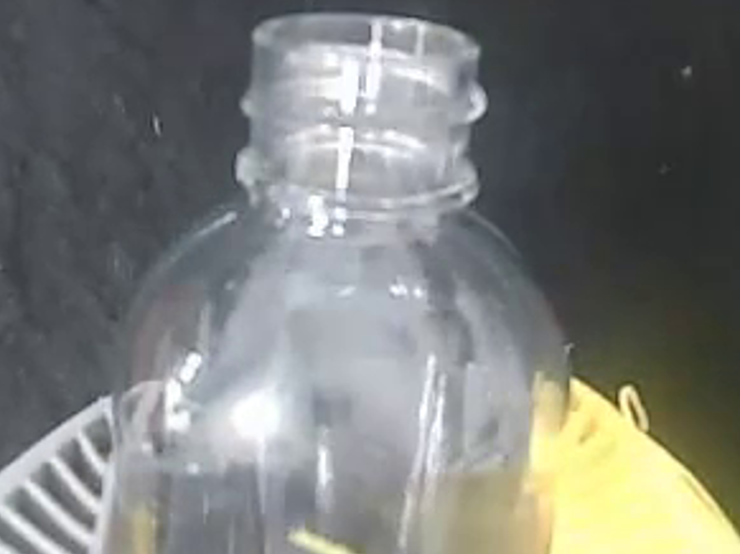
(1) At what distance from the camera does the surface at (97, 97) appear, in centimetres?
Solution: The surface at (97, 97) sits about 16 centimetres away.
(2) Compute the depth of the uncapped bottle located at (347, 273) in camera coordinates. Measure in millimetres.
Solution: Depth: 110 millimetres.
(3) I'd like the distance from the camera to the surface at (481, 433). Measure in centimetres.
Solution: Its depth is about 11 centimetres.
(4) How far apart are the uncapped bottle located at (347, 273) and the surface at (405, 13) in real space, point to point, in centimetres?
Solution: That's roughly 6 centimetres.
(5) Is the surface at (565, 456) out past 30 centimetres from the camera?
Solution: No.
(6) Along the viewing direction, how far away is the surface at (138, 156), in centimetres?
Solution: Around 16 centimetres.
